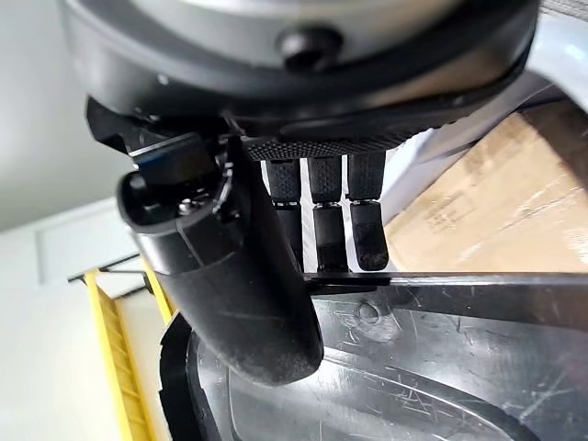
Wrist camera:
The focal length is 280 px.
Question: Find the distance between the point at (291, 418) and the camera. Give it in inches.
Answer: approx. 5.5 inches

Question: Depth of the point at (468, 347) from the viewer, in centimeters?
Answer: approx. 10.8 centimeters

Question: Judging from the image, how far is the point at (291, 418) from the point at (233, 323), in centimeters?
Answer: approx. 10.0 centimeters

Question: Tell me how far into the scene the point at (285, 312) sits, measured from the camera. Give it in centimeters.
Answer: approx. 7.5 centimeters

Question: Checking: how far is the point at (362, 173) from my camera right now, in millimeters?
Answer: approx. 137 millimeters

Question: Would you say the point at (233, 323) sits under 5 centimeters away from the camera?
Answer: no

